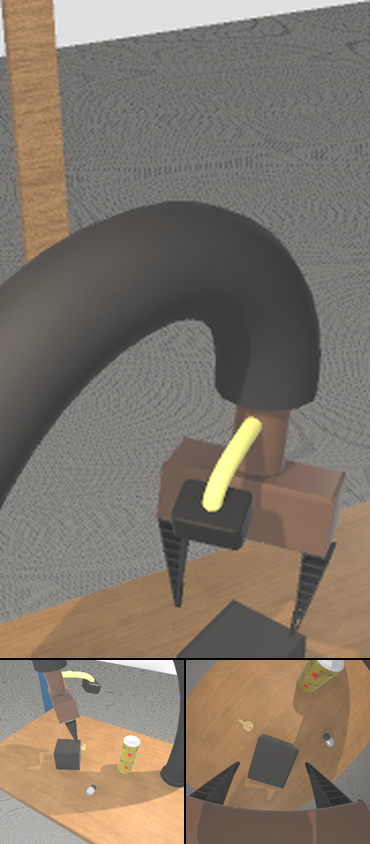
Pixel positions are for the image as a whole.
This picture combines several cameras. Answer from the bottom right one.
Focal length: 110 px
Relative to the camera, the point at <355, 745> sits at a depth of 27.5 cm.
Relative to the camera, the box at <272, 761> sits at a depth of 19.2 cm.
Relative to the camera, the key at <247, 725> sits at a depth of 24.9 cm.
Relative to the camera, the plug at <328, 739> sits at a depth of 24.8 cm.
